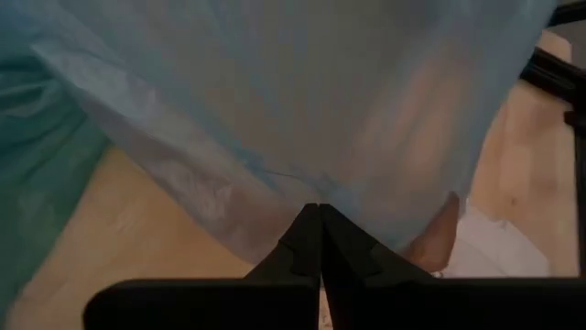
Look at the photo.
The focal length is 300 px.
**how far between the point at (491, 137) and the point at (550, 65)
1) 218 mm
2) 81 mm
3) 133 mm
4) 49 mm**
1

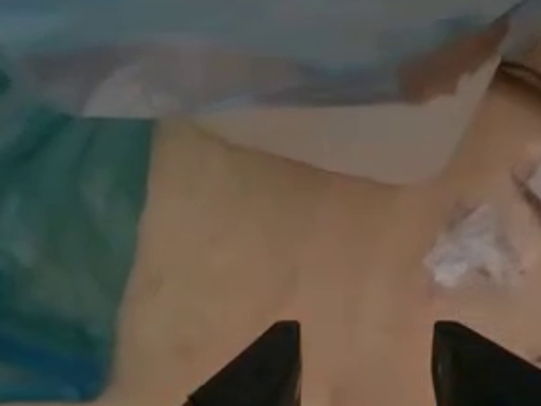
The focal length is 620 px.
**how far between the point at (503, 107) and the point at (42, 248)
1) 2274 mm
2) 303 mm
3) 593 mm
4) 1161 mm**
2

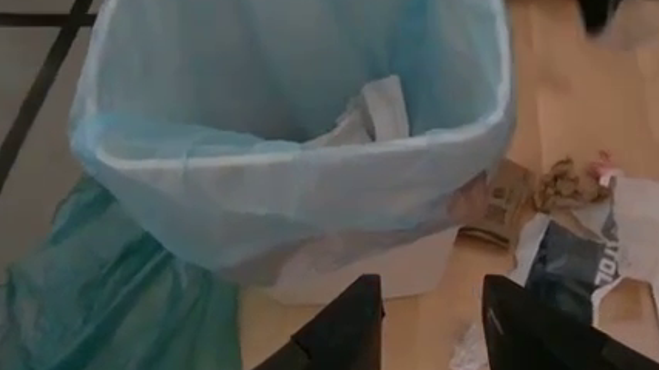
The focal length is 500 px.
**how far between the point at (19, 330) and the point at (107, 276)
1) 156 mm
2) 81 mm**
2

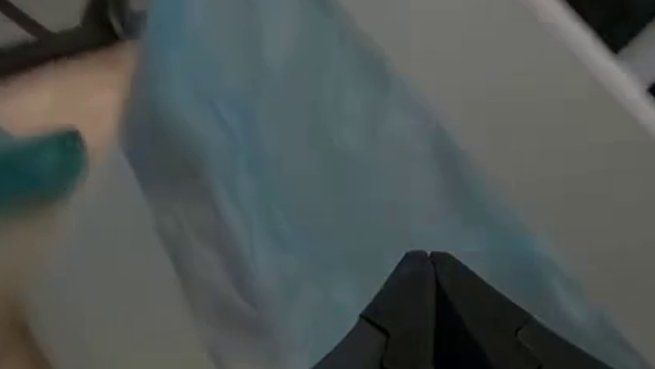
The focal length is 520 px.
**how far between the point at (24, 27) and the point at (83, 48)
1) 1456 mm
2) 2839 mm**
1

